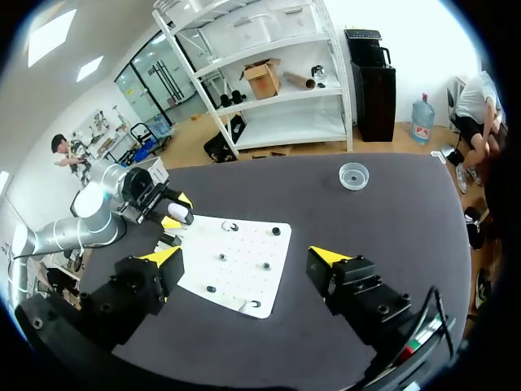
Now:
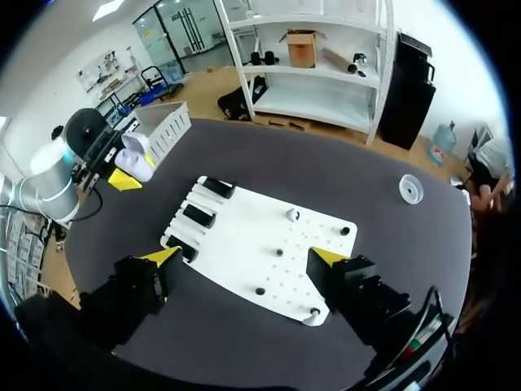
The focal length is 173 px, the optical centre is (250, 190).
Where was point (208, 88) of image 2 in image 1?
[195, 136]
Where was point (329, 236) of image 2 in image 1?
[264, 238]
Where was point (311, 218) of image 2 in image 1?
[247, 227]
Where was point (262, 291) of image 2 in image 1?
[214, 289]
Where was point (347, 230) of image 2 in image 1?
[277, 230]
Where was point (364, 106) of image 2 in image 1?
[337, 115]
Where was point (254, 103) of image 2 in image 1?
[235, 142]
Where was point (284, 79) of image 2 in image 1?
[258, 112]
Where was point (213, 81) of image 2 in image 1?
[198, 128]
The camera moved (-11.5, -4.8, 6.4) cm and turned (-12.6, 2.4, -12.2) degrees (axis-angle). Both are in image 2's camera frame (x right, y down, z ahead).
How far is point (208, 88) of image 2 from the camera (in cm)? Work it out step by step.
Match in image 1: (195, 136)
Lens distortion: too large to triangulate
Depth ≈ 237.3 cm
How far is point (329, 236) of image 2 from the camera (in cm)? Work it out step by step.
Match in image 1: (264, 238)
Lens distortion: too large to triangulate
Depth ≈ 22.6 cm
